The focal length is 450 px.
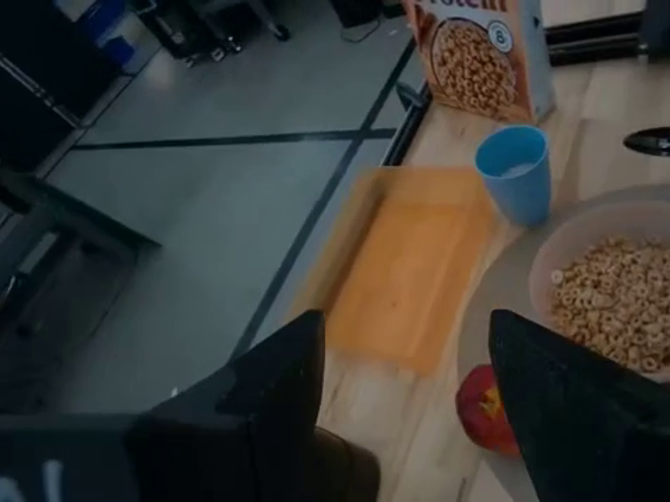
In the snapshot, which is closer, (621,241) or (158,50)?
(621,241)

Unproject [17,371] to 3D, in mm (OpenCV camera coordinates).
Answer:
(-1721, 658, 2585)

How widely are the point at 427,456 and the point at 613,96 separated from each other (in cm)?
51.4

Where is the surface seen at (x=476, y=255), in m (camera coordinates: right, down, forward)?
(0.175, 0.006, 0.543)

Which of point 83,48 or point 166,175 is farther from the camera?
point 83,48

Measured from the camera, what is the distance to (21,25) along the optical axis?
441.2cm

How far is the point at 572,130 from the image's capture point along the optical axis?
0.576 meters

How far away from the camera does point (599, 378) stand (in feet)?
0.220

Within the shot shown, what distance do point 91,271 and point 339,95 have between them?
1.843 m

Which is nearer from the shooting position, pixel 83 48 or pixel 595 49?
pixel 595 49

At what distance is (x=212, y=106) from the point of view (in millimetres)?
3490

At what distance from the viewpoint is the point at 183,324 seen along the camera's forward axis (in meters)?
2.145

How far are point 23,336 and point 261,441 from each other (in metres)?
3.296

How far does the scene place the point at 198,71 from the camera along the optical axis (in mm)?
4051

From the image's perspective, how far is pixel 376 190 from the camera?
2.167 feet

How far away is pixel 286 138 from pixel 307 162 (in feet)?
1.101

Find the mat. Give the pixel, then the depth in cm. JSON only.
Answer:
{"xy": [504, 297], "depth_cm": 49.2}

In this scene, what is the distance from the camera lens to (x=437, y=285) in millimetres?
547
